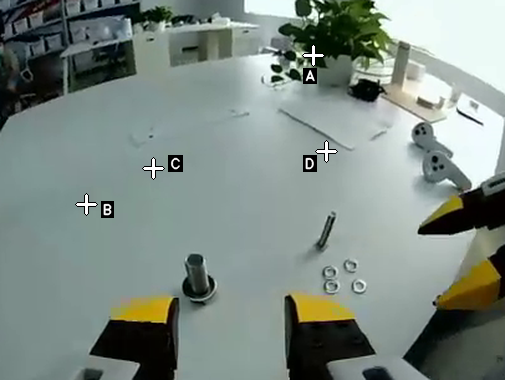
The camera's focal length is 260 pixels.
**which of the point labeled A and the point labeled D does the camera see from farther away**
point labeled A

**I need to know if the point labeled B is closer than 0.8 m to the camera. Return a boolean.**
true

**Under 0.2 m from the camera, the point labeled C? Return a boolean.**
false

